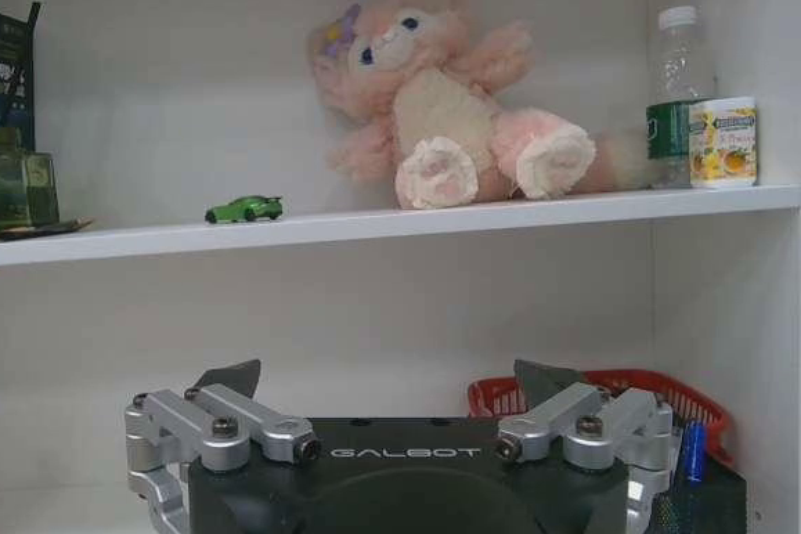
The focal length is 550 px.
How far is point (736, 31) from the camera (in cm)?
50.3
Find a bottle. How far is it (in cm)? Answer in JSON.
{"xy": [677, 87], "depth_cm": 53.4}
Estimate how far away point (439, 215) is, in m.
0.449
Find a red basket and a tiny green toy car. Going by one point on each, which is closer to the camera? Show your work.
Red basket: at (630, 378), depth: about 68.6 cm
Tiny green toy car: at (244, 209), depth: about 51.2 cm
Comparison: 51.2 < 68.6
Answer: tiny green toy car
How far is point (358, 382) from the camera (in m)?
0.710
